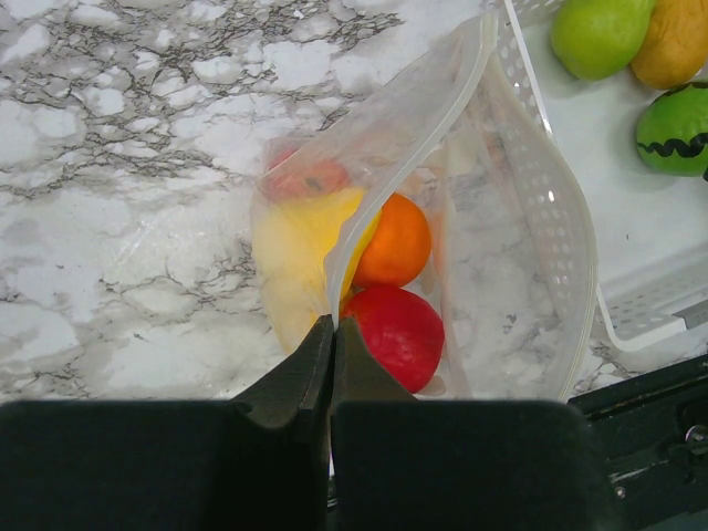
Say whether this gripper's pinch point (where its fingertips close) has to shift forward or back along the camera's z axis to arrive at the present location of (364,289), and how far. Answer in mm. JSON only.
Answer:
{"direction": "forward", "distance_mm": 164}

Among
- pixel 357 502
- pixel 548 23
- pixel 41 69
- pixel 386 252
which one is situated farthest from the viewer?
pixel 548 23

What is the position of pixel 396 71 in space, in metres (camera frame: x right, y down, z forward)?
(0.034, -0.176, 0.381)

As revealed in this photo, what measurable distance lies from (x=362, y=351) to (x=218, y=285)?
0.940ft

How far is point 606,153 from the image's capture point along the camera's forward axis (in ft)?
1.340

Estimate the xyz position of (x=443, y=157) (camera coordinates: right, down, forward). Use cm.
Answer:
(7.7, -10.2, 38.9)

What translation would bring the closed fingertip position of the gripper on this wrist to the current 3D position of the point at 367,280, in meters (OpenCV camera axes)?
(0.014, -0.012, 0.163)

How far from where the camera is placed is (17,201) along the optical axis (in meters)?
0.344

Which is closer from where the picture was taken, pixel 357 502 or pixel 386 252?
pixel 357 502

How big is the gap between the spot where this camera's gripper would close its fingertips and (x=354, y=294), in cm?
16.4

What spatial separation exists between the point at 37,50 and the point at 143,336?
24.3 cm

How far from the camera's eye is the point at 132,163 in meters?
0.354

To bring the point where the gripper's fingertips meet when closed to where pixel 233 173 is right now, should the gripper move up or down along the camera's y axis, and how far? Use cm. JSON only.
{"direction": "up", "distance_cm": 10.1}

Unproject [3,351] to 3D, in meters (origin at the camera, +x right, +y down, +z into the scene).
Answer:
(-0.287, 0.065, 0.348)

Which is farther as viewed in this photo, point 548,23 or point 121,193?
point 548,23

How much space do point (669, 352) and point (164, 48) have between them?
549 millimetres

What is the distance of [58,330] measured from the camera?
0.353 meters

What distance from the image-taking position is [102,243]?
0.354 metres

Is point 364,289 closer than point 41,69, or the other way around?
point 364,289

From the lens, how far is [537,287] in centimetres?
40.8

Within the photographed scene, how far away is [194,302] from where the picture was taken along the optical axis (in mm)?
366

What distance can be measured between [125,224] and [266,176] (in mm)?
122

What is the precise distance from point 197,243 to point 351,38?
221mm

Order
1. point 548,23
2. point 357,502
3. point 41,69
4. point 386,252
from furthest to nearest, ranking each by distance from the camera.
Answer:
point 548,23 → point 41,69 → point 386,252 → point 357,502

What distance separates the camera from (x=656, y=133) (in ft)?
1.208

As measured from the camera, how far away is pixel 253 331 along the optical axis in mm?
374

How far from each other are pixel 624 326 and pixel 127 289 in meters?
0.413
